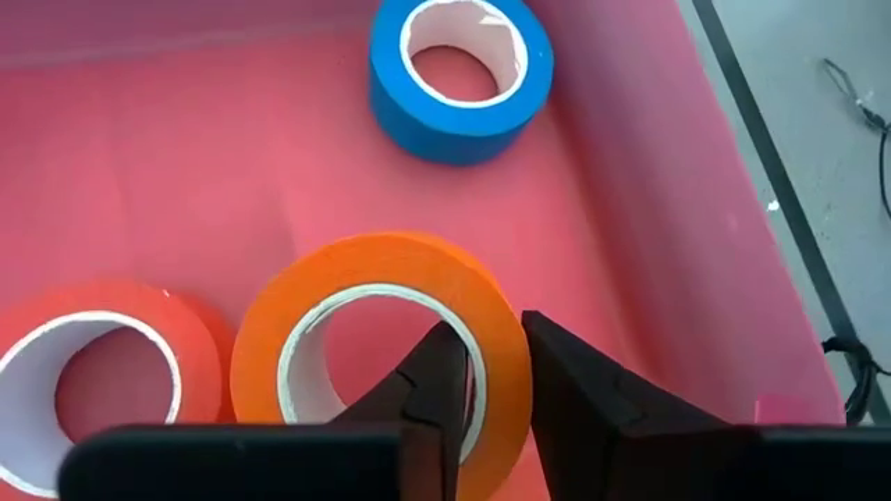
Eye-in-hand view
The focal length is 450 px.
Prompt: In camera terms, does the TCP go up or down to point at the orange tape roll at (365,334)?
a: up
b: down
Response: b: down

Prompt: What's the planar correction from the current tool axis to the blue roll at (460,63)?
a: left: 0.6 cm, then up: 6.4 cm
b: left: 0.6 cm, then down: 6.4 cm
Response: a: left: 0.6 cm, then up: 6.4 cm

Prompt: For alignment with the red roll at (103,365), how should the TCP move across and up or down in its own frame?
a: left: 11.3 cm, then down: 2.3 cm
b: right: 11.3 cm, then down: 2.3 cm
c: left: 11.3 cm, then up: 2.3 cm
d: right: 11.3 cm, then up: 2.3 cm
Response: a: left: 11.3 cm, then down: 2.3 cm

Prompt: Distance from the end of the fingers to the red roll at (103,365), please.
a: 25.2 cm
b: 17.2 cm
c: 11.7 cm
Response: c: 11.7 cm

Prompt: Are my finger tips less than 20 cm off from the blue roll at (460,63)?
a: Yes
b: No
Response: a: Yes

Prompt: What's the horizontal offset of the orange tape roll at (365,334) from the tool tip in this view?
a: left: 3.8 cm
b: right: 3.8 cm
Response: a: left: 3.8 cm

